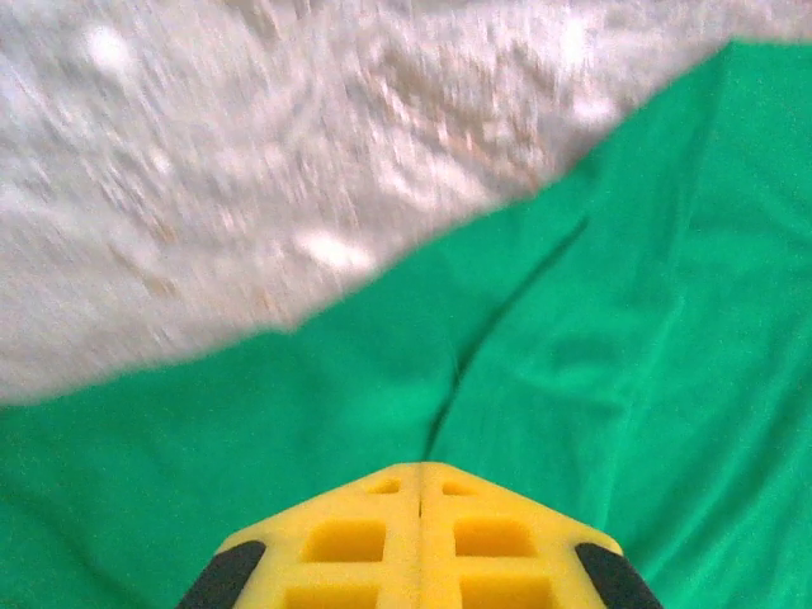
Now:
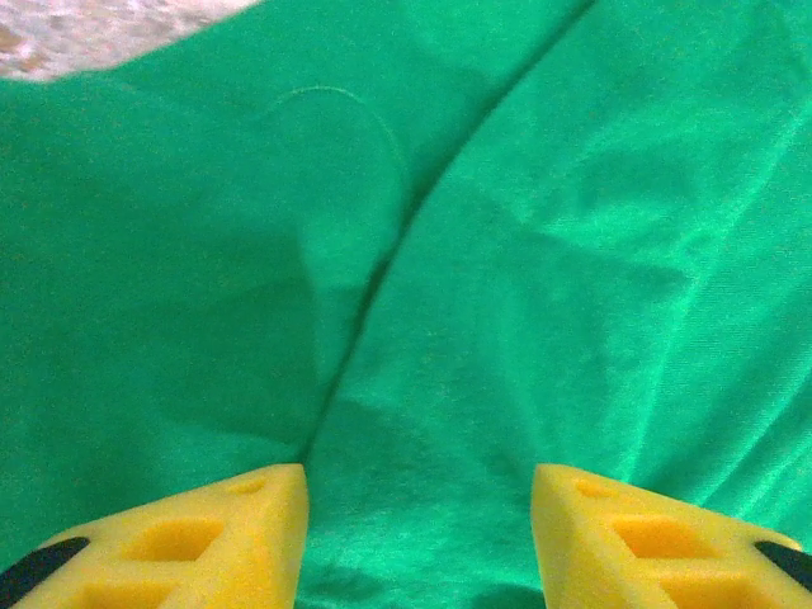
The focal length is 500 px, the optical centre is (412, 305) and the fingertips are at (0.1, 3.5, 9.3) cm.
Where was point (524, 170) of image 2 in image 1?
[519, 350]
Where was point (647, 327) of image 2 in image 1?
[601, 440]
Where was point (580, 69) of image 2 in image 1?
[546, 294]
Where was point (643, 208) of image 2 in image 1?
[590, 369]
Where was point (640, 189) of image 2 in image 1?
[586, 357]
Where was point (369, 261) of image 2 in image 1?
[436, 405]
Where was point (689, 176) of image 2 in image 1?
[615, 350]
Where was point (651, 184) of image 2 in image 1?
[593, 354]
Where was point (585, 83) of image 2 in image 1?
[550, 302]
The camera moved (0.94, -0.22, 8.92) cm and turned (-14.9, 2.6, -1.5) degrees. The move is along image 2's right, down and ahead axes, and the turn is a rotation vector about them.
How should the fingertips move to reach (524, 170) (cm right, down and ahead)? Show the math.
Match in image 1: (519, 350)
Lens distortion: small
Without the rotation = (519, 350) rotated by (14.9, -2.6, 1.5) degrees = (497, 222)
Parallax in y = 222 − 170 = 52 px
Pixels from centre = 222 − 305 = -83 px
Depth = (focal length × move down − pixels from centre × move ahead) ÷ parallax = (500 × (-0.22) − (-83) × 8.92) ÷ 52 = (-110 − (-740.36)) ÷ 52 = 630.36 ÷ 52 = 12.1 cm
Right of the camera = (x − centre x) × depth ÷ focal length = (524 − 412) × 12.1 ÷ 500 = 2.7 cm
Down from the camera = (y − centre y) × depth ÷ focal length = (170 − 305) × 12.1 ÷ 500 = -3.3 cm
Offset = (right, down, depth) − fingertips = (2.7, -3.3, 12.1) − (0.1, 3.5, 9.3) = (2.6, -6.8, 2.8) cm
Would the fingertips close on that exact spot? no
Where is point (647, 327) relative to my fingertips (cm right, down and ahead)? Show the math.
Match in image 1: (601, 440)
Lens distortion: small
Without the rotation = (601, 440) rotated by (14.9, -2.6, 1.5) degrees = (568, 310)
Parallax in x = 568 − 647 = -79 px
Pixels from centre = 568 − 412 = 156 px
Depth = (focal length × move right − pixels from centre × move ahead) ÷ parallax = (500 × 0.94 − 156 × 8.92) ÷ (-79) = (470 − 1391.52) ÷ (-79) = -921.52 ÷ (-79) = 11.7 cm
Right of the camera = (x − centre x) × depth ÷ focal length = (647 − 412) × 11.7 ÷ 500 = 5.5 cm
Down from the camera = (y − centre y) × depth ÷ focal length = (327 − 305) × 11.7 ÷ 500 = 0.5 cm
Offset = (right, down, depth) − fingertips = (5.5, 0.5, 11.7) − (0.1, 3.5, 9.3) = (5.4, -3.0, 2.4) cm
Would the fingertips close on that exact spot? no
